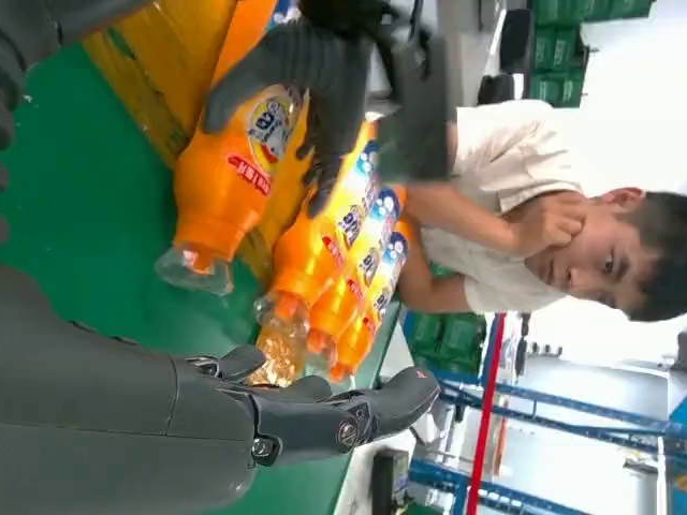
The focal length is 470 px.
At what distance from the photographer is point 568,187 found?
27.87 inches

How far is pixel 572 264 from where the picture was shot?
658mm

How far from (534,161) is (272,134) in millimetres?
471

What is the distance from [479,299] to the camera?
2.859ft

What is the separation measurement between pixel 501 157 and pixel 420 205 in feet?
0.51

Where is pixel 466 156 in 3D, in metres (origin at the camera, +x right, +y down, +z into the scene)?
(0.187, -0.156, 0.721)

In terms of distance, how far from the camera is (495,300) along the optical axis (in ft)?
2.83

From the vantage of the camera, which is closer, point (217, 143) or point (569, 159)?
point (217, 143)

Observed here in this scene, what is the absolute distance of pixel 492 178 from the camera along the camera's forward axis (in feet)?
2.43

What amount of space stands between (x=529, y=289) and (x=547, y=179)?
194 mm

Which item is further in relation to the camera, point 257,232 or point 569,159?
point 569,159

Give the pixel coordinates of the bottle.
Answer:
(221, 182)

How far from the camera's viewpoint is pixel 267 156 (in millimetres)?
397

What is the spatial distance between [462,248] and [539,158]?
0.20 m

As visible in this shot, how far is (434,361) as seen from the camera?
266.8 cm

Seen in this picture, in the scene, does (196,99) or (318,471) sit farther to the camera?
(318,471)

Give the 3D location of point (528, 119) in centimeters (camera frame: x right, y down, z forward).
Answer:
(27.9, -20.9, 71.5)

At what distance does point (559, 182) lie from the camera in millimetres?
707
